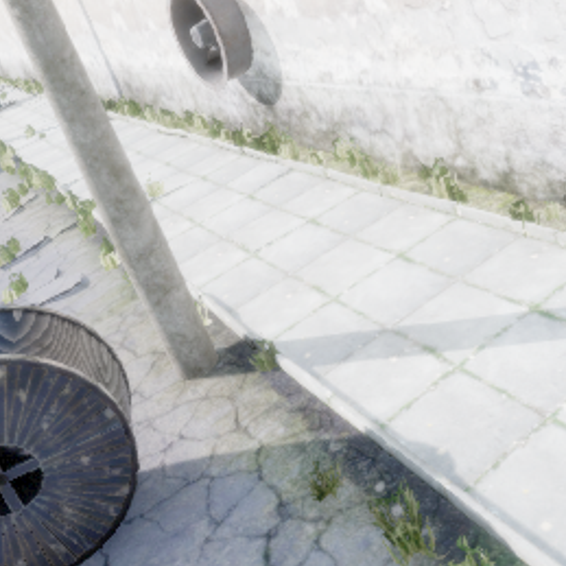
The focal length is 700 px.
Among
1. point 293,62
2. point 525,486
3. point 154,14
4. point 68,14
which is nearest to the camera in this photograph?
point 525,486

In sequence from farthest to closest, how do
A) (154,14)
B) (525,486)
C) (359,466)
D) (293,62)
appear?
(154,14), (293,62), (359,466), (525,486)

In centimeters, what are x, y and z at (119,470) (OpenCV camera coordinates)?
(-131, 144, 584)

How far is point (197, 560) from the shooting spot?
5753 millimetres

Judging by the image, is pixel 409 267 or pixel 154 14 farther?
pixel 154 14

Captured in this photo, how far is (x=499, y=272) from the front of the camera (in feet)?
24.7

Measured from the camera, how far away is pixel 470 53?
7.99 metres

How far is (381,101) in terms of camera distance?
10.0 metres

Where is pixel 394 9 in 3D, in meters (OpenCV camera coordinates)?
(1.44, -3.57, 8.65)

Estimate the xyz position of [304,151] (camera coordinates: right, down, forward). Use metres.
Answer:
(0.39, -2.48, 12.71)

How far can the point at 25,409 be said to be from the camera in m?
5.42

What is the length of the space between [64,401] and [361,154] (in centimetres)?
648

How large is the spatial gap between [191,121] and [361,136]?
7.04 meters

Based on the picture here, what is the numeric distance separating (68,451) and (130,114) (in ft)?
52.8

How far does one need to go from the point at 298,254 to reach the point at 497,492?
4663 mm

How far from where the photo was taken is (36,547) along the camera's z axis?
593 cm

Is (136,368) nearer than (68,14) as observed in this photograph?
Yes

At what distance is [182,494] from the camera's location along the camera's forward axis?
21.0 feet

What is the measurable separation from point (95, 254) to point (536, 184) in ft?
23.6

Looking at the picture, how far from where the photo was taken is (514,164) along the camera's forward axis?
334 inches

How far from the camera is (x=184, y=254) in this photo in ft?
34.9

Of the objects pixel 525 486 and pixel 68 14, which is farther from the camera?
pixel 68 14

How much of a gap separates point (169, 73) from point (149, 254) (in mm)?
11211
